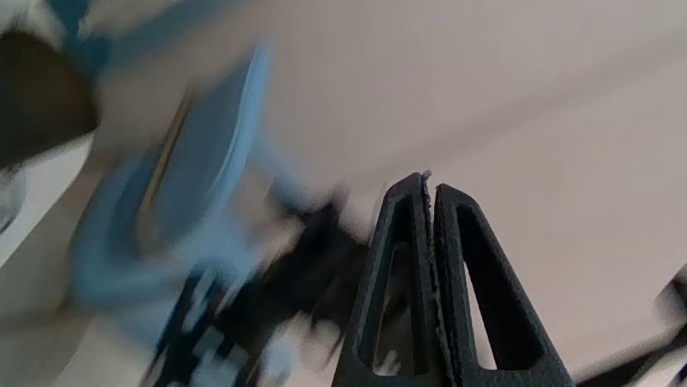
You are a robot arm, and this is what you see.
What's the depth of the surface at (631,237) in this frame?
5.0 feet
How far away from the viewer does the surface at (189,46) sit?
4.3 feet
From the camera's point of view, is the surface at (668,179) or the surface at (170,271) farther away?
the surface at (668,179)
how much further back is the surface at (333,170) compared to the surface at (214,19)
0.6 feet
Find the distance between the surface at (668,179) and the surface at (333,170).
2.7 feet
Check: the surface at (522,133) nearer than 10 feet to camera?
yep
